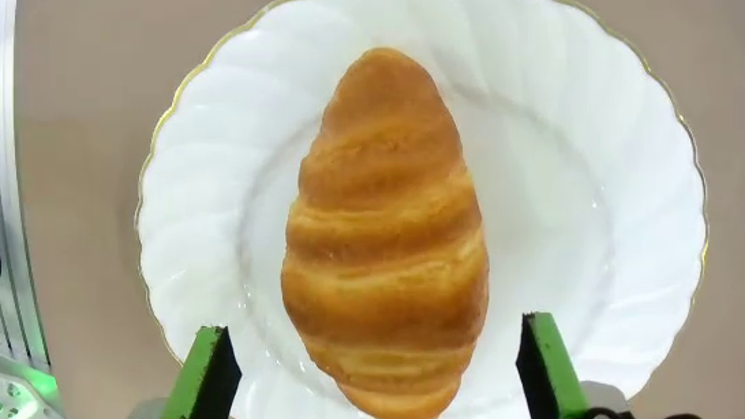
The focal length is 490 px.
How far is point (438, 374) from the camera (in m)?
0.154
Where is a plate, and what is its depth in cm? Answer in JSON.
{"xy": [581, 178], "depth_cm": 15.7}
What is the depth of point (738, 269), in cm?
17.3
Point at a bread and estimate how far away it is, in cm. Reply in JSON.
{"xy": [385, 236], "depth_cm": 13.6}
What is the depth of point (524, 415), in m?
0.201
